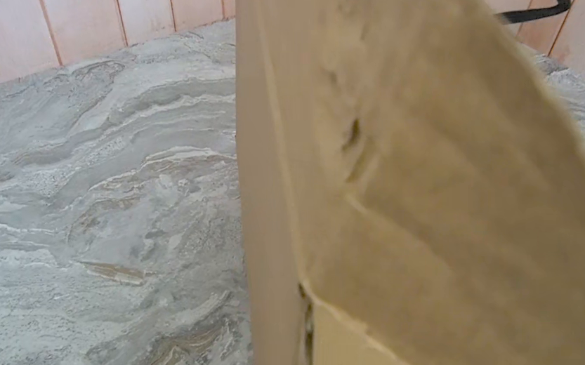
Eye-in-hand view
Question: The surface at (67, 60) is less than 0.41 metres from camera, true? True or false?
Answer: false

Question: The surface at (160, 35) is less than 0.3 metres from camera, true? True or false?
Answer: false

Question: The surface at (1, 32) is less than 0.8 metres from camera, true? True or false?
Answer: true

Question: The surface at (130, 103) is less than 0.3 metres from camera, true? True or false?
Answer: false

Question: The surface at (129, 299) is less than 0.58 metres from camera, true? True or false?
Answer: true

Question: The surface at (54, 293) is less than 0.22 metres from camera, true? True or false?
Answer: false

